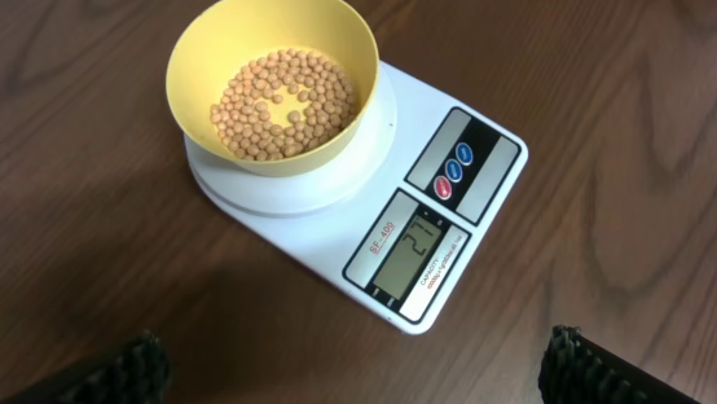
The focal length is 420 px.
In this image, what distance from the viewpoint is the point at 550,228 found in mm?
279

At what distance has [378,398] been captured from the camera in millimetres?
244

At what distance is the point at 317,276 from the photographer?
272 mm

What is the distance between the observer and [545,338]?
0.831 feet

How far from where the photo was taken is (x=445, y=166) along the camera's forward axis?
0.277m

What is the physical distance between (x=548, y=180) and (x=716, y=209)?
0.365 ft

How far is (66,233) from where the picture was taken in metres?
0.290

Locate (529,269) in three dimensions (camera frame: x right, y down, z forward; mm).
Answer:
(110, 44, 269)

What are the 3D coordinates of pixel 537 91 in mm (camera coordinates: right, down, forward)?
(136, -84, 319)

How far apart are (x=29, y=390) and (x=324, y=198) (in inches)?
7.68

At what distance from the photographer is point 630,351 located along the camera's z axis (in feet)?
0.816

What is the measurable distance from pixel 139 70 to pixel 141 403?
1.046ft

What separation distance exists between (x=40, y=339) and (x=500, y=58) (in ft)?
1.243

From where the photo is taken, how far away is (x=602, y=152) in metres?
0.298

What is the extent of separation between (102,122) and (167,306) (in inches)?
6.24

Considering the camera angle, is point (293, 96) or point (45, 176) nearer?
point (293, 96)

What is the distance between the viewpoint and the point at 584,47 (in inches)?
13.09

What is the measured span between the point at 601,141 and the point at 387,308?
19.8 centimetres

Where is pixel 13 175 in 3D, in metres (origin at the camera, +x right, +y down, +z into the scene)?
(-0.256, -0.020, 0.309)

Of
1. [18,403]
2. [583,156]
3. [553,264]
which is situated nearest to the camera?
[18,403]

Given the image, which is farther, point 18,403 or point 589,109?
point 589,109

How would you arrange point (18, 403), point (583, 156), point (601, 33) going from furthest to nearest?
point (601, 33), point (583, 156), point (18, 403)

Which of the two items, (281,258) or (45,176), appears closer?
(281,258)
